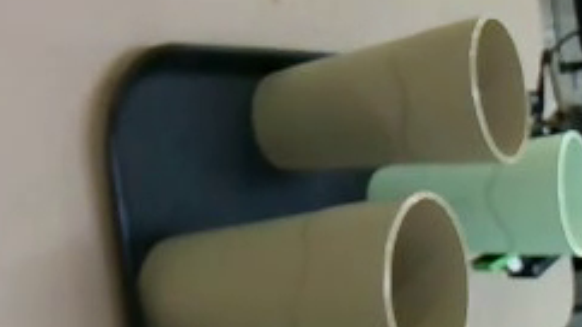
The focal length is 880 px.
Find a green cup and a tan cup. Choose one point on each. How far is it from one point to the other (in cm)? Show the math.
Green cup: pixel (532, 207), depth ≈ 59.9 cm
Tan cup: pixel (349, 287), depth ≈ 36.6 cm
Gap in the image plane ≈ 12.8 cm
Depth gap = 59.9 - 36.6 = 23.3 cm
Straight-line distance = √(gap in the image plane² + depth gap²) = √(12.8² + 23.3²) = 26.6 cm
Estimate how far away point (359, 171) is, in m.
0.648
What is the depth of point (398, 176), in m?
0.649
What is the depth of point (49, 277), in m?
0.403
